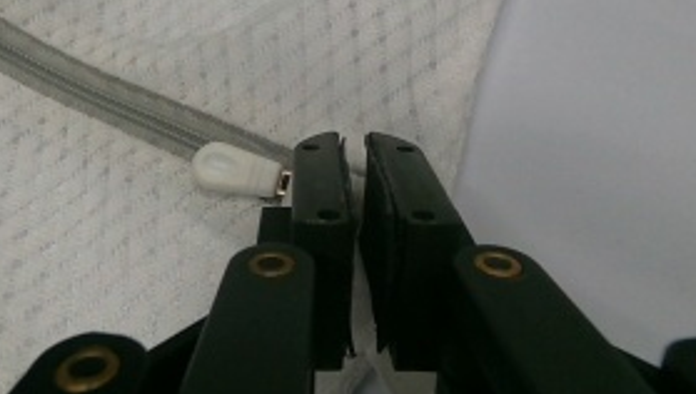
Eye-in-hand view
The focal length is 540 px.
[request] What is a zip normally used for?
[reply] It is used to open and close an edge or opening in fabric items such as bags, covers or clothes.
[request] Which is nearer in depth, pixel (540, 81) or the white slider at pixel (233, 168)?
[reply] the white slider at pixel (233, 168)
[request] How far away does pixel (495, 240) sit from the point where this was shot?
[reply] 4.7 inches
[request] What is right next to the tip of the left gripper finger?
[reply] A pale zip pull
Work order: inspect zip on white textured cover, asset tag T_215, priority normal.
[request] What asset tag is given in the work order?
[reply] T_215
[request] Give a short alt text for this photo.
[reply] Black gripper beside a zip on white fabric
